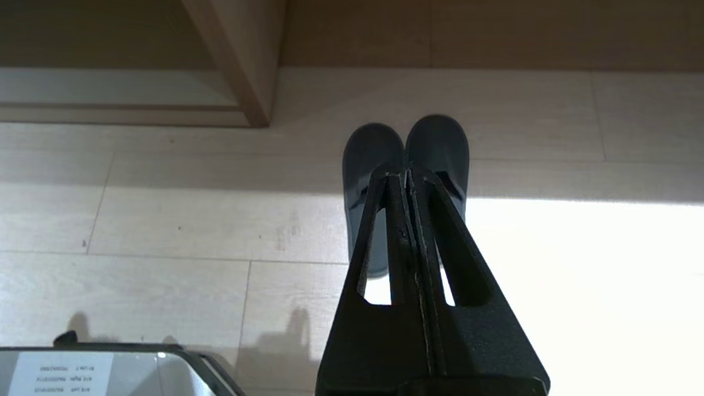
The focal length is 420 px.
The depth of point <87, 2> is 32.3 inches.
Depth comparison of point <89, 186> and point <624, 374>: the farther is point <89, 186>.
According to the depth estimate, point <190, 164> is 30.8 inches from the camera.
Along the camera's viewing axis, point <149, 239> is 29.2 inches out.
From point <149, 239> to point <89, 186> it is 6.4 inches.
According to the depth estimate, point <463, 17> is 33.0 inches from the camera.
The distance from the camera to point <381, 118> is 30.8 inches.
